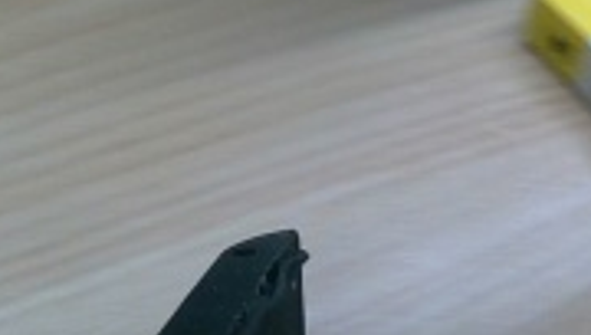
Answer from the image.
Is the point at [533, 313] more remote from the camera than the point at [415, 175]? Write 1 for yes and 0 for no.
0
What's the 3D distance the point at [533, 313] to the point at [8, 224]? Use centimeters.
10.1 centimetres.
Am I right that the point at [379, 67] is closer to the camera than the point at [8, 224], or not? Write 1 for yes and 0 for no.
0
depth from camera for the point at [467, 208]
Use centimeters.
14.4 centimetres.
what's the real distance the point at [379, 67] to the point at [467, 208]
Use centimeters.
4.4 centimetres.
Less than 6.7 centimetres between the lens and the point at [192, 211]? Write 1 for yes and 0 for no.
0
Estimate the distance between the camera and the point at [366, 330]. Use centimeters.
12.8 centimetres.
